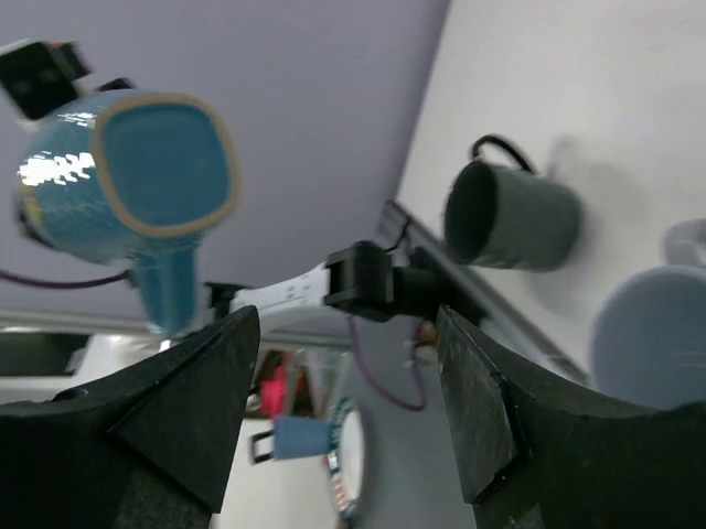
Quick one: depth of point [328, 270], in mm? Answer: 531
At what distance from the camera does point [215, 98] appear, in mm? Answer: 689
What's the camera's distance to point [140, 489], in mm? Answer: 72
What's the camera's distance to point [63, 327], in mm? Answer: 731
